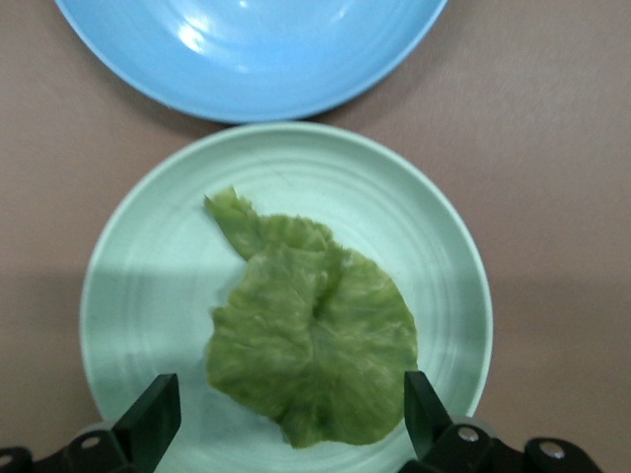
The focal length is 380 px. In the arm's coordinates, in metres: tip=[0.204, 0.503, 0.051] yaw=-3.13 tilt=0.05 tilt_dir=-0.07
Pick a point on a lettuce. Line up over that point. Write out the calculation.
Lettuce: pixel (312, 347)
Where the gripper would land: (298, 351)
Offset right in the picture ≈ 0.007 m
Offset up in the picture ≈ 0.003 m
Picture right, in the arm's axes = (cos(yaw), sin(yaw)) = (cos(-3.13), sin(-3.13)) = (-1.000, -0.012)
Picture up, in the arm's axes = (-sin(yaw), cos(yaw)) = (0.012, -1.000)
Move = offset right · picture right + offset up · picture up = 0.007 · (-1.000, -0.012) + 0.003 · (0.012, -1.000) = (-0.007, -0.003) m
Target = tip + move = (0.204, 0.503) + (-0.007, -0.003) = (0.197, 0.500) m
Distance to move = √((-0.007)² + (-0.003)²) = 0.008 m
Lined up before the move (within 0.02 m)? 0.008 < 0.02, so yes
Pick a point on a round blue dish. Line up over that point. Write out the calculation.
Round blue dish: pixel (229, 61)
Where the gripper would land: (298, 351)
Offset right in the picture ≈ -0.035 m
Offset up in the picture ≈ 0.146 m
Picture right, in the arm's axes = (cos(yaw), sin(yaw)) = (cos(-3.13), sin(-3.13)) = (-1.000, -0.012)
Picture up, in the arm's axes = (-sin(yaw), cos(yaw)) = (0.012, -1.000)
Move = offset right · picture right + offset up · picture up = -0.035 · (-1.000, -0.012) + 0.146 · (0.012, -1.000) = (0.037, -0.146) m
Target = tip + move = (0.204, 0.503) + (0.037, -0.146) = (0.241, 0.357) m
Distance to move = √(0.037² + (-0.146)²) = 0.151 m
Lined up before the move (within 0.02 m)? 0.151 ≥ 0.02, so no
